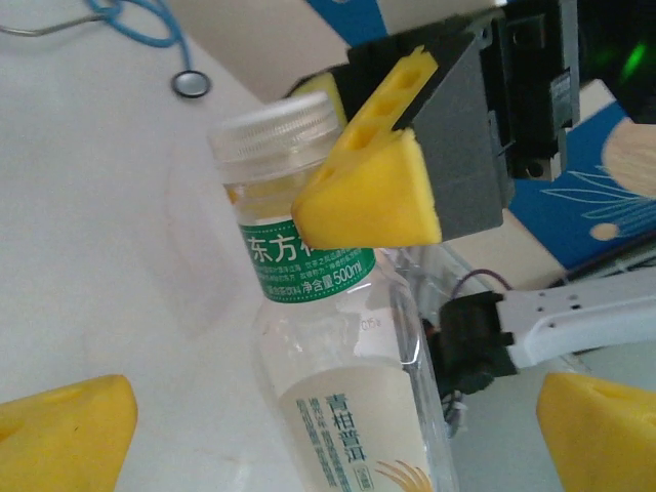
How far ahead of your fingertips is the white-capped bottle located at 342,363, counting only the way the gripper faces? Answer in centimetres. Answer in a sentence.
In the pointing direction, the distance still to close between the jaws and the white-capped bottle located at 342,363 is 2.7 cm.
